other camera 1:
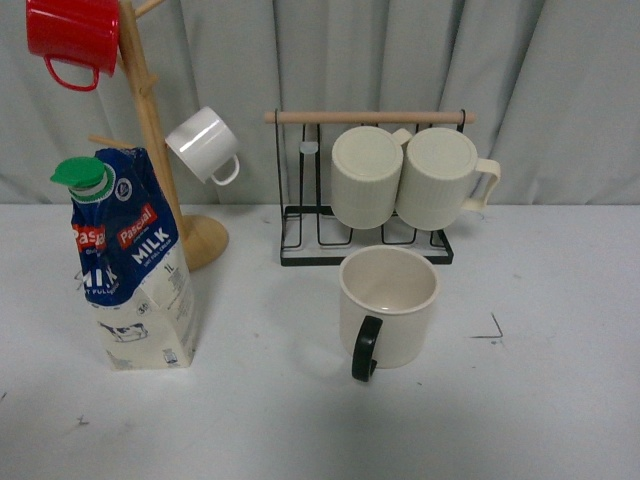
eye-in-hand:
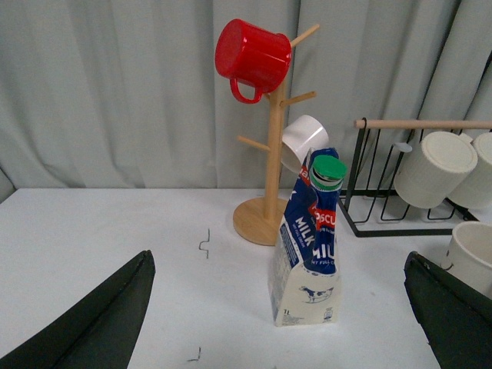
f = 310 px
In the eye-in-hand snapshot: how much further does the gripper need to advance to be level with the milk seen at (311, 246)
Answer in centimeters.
16.3
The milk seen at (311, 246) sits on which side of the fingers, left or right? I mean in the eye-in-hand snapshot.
right
